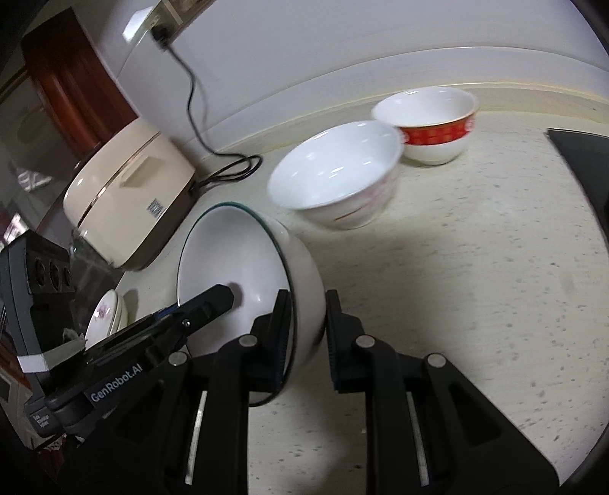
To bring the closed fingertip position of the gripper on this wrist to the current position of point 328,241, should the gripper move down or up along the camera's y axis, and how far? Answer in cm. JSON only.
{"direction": "up", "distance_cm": 3.6}

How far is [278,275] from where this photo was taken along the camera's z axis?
0.149m

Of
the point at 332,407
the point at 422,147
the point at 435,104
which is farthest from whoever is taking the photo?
the point at 435,104

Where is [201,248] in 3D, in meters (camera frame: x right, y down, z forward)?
(-0.075, 0.006, 0.152)

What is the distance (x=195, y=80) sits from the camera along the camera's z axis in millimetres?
322

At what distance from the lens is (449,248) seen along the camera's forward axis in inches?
5.40

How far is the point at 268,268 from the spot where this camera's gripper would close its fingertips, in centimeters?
3.9

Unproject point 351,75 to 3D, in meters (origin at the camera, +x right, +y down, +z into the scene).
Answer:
(0.061, -0.227, 0.259)

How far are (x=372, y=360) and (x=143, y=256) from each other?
0.411m

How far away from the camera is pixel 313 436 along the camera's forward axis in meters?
0.099

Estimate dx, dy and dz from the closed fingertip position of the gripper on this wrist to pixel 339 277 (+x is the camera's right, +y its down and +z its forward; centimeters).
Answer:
(2.3, -0.9, 3.7)

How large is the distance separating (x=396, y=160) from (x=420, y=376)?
0.423ft

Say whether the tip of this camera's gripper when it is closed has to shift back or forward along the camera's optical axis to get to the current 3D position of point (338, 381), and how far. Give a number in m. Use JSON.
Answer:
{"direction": "back", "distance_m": 0.066}

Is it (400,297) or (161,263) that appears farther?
(161,263)

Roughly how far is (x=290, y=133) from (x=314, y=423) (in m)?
0.388

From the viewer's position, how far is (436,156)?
0.173m

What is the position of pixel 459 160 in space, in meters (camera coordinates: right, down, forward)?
(0.147, -0.077, 0.180)

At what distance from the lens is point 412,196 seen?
182mm

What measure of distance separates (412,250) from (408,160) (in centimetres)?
11.2

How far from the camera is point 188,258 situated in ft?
0.493

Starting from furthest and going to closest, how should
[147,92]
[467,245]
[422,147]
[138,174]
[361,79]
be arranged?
[147,92] > [138,174] > [361,79] > [422,147] > [467,245]

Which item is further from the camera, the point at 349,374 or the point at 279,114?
the point at 279,114

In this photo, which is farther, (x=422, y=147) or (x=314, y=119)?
(x=314, y=119)

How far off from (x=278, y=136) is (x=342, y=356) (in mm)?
381

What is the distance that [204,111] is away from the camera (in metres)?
0.379

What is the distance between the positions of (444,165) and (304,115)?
0.238m

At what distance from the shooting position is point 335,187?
219 millimetres
